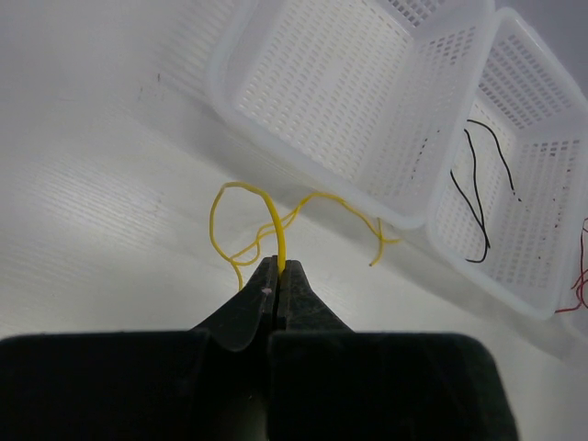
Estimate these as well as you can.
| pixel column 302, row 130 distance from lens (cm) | 42.8 |
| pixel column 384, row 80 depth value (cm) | 48.9 |
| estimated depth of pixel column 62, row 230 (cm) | 31.9 |
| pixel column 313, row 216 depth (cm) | 43.4 |
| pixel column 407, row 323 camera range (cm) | 48.8 |
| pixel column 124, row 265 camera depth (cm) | 34.0 |
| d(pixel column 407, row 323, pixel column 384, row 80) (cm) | 33.4 |
